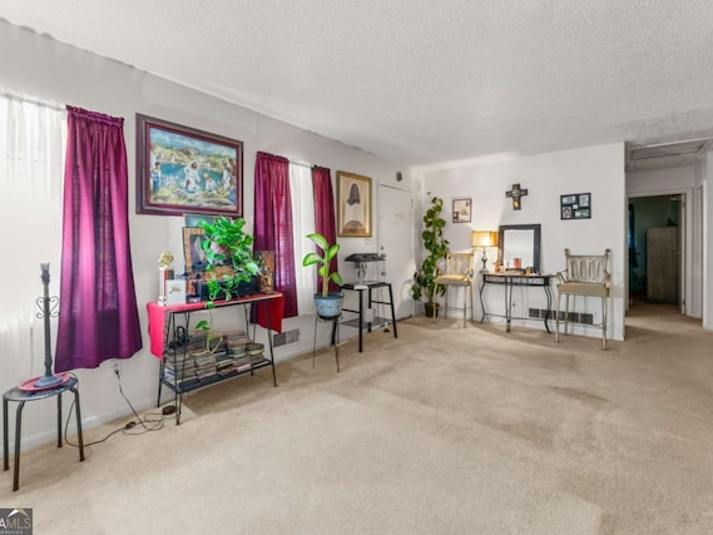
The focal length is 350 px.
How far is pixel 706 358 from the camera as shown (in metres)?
3.72

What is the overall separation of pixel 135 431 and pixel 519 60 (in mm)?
3677

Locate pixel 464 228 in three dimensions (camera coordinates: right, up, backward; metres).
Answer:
(1.74, 0.63, -5.75)

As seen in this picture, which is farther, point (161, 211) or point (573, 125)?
point (573, 125)

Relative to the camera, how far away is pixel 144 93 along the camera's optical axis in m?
2.65

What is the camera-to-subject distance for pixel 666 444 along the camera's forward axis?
84.2 inches

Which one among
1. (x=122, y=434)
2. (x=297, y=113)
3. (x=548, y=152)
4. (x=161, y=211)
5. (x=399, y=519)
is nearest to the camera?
(x=399, y=519)

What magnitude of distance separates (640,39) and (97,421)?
440 cm

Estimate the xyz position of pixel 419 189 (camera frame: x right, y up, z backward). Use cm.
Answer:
(108, 135, -613)

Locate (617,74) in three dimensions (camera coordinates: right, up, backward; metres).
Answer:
(2.01, 1.49, -2.75)

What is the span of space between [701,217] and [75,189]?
7.88 m

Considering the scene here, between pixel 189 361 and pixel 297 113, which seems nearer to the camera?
pixel 189 361

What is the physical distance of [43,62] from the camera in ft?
7.17

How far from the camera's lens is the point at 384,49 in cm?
236

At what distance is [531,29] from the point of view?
216cm

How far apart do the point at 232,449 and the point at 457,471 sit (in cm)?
131

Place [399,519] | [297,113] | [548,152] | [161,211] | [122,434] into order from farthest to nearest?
1. [548,152]
2. [297,113]
3. [161,211]
4. [122,434]
5. [399,519]

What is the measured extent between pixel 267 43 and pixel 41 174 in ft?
5.35

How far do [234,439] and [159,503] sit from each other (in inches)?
22.9

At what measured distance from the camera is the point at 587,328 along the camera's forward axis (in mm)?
4792

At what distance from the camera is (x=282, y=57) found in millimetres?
2446

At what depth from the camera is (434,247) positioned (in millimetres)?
5798

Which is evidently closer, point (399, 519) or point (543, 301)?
point (399, 519)
